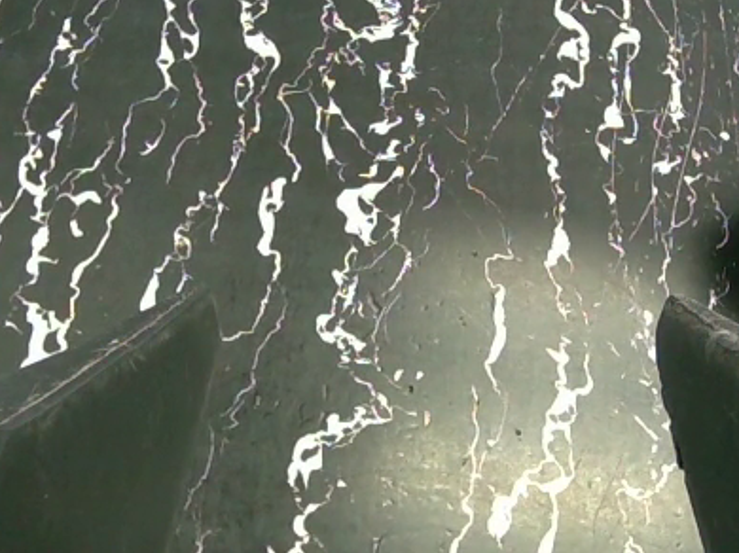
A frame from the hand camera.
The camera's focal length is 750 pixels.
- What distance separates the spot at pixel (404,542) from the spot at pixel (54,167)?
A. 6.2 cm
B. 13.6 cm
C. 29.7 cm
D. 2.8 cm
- C. 29.7 cm
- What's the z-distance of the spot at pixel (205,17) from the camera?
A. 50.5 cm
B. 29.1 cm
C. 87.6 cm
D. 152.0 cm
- A. 50.5 cm
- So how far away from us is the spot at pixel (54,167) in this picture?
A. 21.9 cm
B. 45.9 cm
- B. 45.9 cm
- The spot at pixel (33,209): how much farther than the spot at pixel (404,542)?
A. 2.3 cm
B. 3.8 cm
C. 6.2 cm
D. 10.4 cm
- C. 6.2 cm
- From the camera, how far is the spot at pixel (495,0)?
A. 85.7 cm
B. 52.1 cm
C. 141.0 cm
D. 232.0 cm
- B. 52.1 cm
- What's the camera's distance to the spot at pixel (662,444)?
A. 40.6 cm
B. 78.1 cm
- A. 40.6 cm
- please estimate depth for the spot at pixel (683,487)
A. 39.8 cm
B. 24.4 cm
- A. 39.8 cm
